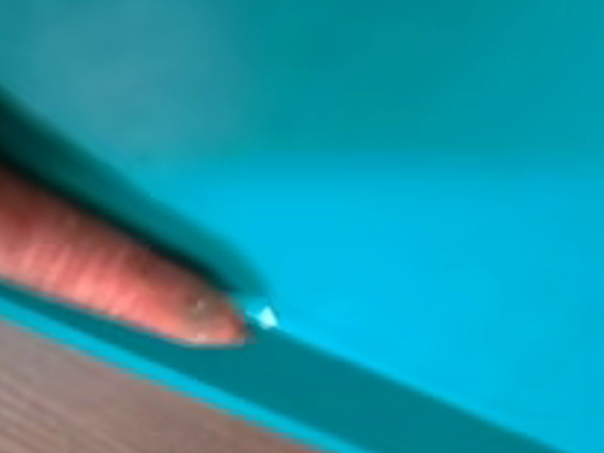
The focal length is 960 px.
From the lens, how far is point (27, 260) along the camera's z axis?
179 mm

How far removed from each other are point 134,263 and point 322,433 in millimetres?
62

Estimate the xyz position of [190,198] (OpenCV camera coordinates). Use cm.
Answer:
(-2.3, -0.6, 19.3)

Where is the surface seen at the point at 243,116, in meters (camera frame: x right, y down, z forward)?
(-0.012, -0.021, 0.180)

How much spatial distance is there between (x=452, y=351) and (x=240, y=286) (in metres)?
0.049

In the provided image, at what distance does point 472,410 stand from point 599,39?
9.5 centimetres

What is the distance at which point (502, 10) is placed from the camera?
166 millimetres

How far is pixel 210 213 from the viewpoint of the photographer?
195 mm

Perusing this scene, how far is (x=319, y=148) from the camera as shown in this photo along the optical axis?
0.604 ft

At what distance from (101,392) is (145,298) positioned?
0.176ft

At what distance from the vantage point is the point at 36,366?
22.9 cm

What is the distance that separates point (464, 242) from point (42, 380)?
108mm

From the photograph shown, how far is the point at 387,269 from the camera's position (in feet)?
0.664

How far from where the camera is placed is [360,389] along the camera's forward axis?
8.77 inches

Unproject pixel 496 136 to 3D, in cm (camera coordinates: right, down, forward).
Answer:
(3.4, -1.6, 18.1)

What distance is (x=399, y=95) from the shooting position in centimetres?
17.6

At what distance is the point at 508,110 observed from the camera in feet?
0.585
